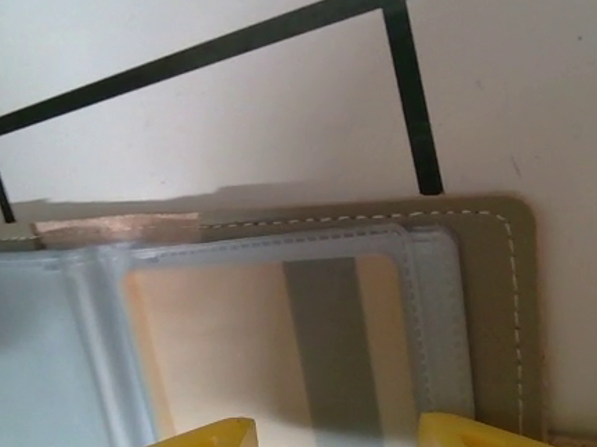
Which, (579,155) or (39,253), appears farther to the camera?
(39,253)

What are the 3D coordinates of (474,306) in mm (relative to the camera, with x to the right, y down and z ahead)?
(29, 14, 88)

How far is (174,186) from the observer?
0.359 ft

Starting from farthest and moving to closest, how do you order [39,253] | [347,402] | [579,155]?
[39,253] > [347,402] > [579,155]

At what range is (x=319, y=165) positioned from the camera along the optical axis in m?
0.10

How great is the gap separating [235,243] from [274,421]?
37 mm

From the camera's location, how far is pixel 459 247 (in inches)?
3.42

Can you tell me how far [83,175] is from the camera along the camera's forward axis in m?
0.12

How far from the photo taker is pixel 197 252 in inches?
4.29

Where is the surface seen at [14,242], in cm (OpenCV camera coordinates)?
(-6.6, 0.5, 13.2)

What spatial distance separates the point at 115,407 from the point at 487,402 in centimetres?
8.0

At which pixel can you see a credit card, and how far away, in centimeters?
(216, 347), 11.2 centimeters

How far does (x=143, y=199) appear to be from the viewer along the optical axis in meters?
0.11

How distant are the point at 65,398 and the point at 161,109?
0.241ft

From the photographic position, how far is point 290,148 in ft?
0.32

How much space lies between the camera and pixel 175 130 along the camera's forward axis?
0.348 ft

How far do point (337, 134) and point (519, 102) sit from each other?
1.14 inches
